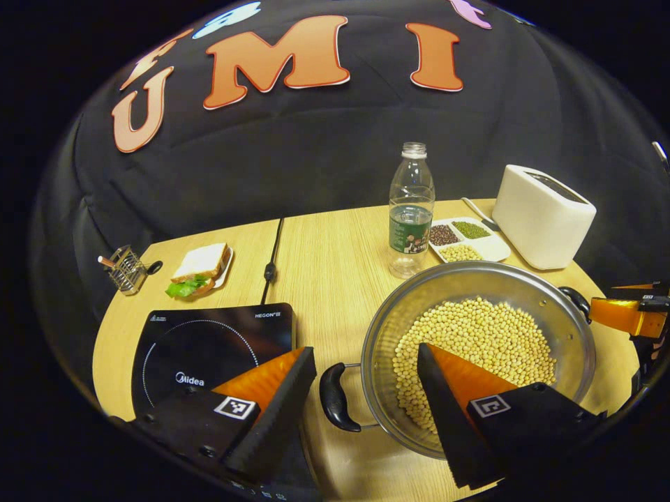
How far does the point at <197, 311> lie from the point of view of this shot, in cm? 26.9 cm
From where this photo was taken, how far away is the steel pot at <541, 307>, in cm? 20.3 cm
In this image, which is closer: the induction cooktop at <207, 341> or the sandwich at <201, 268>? The induction cooktop
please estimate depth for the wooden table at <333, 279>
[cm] 36.0 cm
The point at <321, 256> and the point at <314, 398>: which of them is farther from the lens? The point at <321, 256>
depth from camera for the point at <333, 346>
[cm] 25.9 cm
